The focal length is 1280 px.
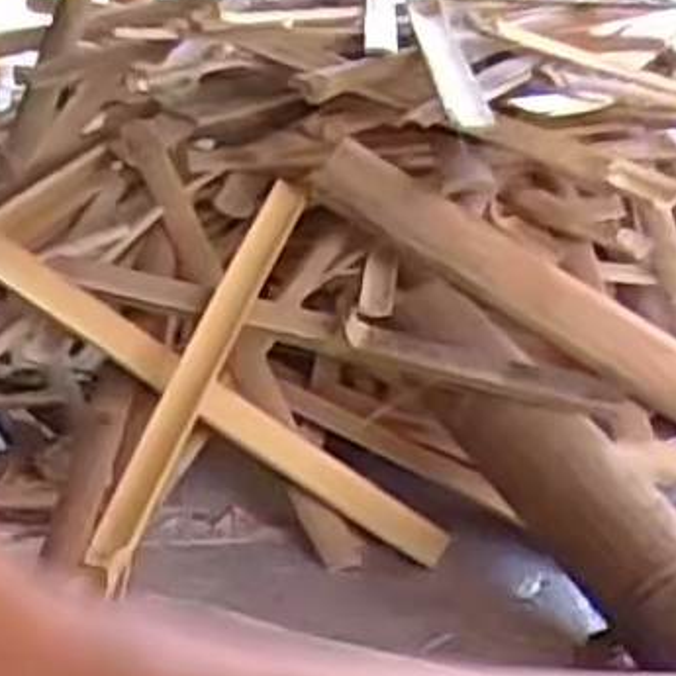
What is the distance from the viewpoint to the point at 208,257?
1.21 m

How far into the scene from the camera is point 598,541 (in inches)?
35.62

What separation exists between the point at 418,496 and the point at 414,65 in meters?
0.39

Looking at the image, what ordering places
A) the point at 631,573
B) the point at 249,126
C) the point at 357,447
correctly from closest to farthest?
the point at 631,573 < the point at 357,447 < the point at 249,126

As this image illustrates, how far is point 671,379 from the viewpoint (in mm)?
1148

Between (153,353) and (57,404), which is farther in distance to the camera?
(57,404)

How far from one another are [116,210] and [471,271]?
341mm

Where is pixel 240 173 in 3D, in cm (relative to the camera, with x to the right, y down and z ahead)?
(-9.4, -15.7, 122.6)

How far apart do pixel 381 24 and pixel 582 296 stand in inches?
19.42

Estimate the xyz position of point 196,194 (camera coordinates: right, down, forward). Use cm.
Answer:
(-13.8, -13.9, 125.3)

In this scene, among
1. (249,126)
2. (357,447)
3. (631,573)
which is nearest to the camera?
(631,573)

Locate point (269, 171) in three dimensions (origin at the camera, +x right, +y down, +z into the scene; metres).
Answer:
(-0.067, -0.160, 1.242)

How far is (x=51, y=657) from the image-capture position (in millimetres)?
299

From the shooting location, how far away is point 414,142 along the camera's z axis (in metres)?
1.24

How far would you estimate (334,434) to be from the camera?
114.3cm

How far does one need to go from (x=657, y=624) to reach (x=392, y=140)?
55.7cm

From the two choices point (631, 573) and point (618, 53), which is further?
point (618, 53)

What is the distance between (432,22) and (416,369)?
428 millimetres

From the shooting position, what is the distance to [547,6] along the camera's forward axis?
4.387 ft

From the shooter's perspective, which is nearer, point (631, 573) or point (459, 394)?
point (631, 573)

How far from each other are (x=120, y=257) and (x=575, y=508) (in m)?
0.50

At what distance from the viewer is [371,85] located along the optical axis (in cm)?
118.7

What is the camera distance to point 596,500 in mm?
929
